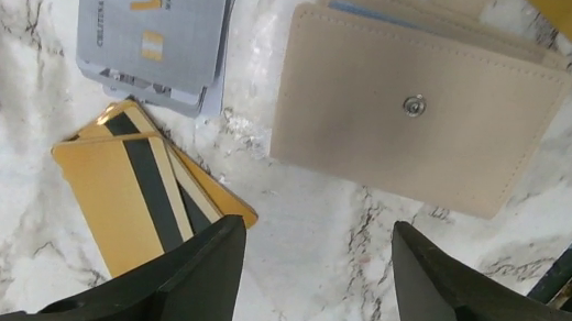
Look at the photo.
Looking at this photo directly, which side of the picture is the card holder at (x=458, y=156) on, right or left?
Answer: Right.
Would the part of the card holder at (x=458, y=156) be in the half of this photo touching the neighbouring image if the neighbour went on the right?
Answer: Yes.
